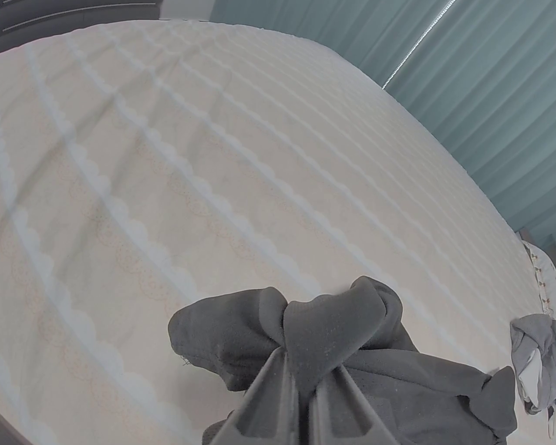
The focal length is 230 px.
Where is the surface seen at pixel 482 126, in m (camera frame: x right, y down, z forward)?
(1.149, -0.572, 0.932)

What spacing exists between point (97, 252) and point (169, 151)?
0.13m

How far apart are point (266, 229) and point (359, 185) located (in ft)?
0.61

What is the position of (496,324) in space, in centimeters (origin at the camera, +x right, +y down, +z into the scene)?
(43.8, 20.4, 30.4)

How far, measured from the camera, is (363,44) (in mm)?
1111

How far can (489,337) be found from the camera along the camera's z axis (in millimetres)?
273

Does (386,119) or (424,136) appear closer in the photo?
(386,119)

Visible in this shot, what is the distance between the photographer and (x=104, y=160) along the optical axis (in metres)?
0.19

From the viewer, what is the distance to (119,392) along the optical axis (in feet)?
0.35

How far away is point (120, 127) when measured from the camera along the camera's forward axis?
0.21 m

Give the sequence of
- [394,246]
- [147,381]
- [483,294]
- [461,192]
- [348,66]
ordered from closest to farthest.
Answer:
[147,381] → [394,246] → [483,294] → [461,192] → [348,66]

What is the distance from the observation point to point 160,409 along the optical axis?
0.11 meters

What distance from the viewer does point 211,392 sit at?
0.421 ft

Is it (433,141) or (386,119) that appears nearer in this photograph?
(386,119)

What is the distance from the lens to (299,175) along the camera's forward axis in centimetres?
28.6

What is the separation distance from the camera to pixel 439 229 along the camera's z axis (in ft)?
1.24

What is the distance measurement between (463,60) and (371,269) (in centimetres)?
142.1

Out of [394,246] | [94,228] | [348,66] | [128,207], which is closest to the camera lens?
[94,228]

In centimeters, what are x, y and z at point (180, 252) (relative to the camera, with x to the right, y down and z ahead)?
(-7.9, 2.4, 17.5)

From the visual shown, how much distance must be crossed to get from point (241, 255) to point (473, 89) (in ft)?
4.93

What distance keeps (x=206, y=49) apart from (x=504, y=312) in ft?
2.89

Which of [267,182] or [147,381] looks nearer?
[147,381]

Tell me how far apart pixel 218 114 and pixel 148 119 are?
0.09 meters
